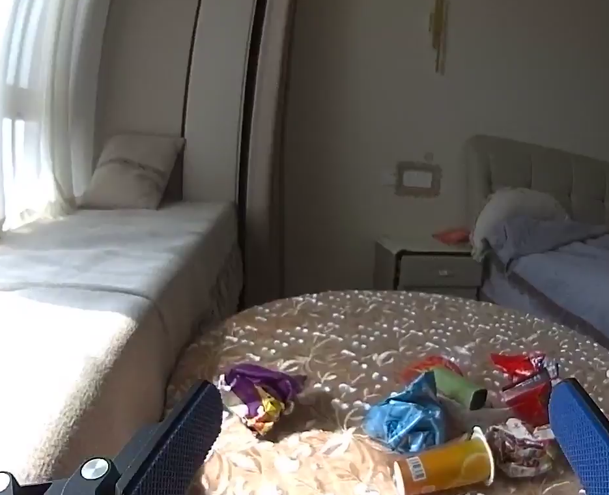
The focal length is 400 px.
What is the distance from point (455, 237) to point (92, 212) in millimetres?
1768

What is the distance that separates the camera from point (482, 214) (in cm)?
185.3

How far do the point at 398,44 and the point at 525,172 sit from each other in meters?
1.05

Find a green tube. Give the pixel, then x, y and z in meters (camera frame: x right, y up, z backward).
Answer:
(456, 389), at (0.162, -0.155, -0.395)

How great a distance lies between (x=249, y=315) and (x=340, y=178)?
147.4cm

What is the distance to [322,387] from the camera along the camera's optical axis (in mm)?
515

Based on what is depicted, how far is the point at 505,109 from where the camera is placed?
208.9 centimetres

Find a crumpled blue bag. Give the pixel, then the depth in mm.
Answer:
[406, 419], 367 mm

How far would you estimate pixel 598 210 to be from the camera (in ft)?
6.99

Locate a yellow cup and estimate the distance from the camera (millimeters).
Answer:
(445, 467), 306 millimeters

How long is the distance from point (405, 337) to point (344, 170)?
1.54 metres

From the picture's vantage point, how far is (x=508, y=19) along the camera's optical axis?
6.432 ft

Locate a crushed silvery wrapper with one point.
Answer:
(519, 445)

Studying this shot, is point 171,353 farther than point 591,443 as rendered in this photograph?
Yes

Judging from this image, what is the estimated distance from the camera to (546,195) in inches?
77.76

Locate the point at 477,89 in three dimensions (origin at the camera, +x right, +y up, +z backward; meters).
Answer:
(0.965, 0.944, -2.054)

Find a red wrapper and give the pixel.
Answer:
(522, 372)

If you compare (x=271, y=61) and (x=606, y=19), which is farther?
(x=606, y=19)

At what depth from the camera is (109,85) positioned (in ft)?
5.19

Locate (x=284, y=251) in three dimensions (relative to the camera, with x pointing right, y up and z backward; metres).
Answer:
(-0.110, -0.019, -2.172)

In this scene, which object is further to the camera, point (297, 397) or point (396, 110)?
point (396, 110)

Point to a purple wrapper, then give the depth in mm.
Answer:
(262, 394), 434 mm

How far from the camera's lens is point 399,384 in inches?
20.54
